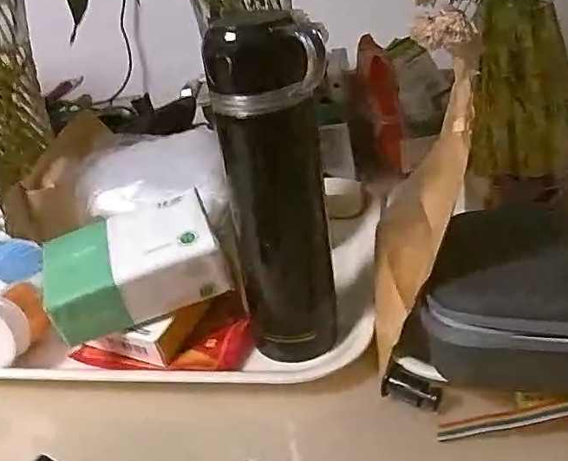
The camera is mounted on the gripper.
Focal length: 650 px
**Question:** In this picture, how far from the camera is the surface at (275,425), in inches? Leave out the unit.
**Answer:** 16.1

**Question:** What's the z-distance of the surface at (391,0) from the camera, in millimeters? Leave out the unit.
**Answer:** 935

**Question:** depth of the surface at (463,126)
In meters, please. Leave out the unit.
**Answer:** 0.326

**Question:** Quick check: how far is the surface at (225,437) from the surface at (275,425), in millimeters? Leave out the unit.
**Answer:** 33

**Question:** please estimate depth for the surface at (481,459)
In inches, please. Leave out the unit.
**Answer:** 14.1

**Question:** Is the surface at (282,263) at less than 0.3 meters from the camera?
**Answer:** nope

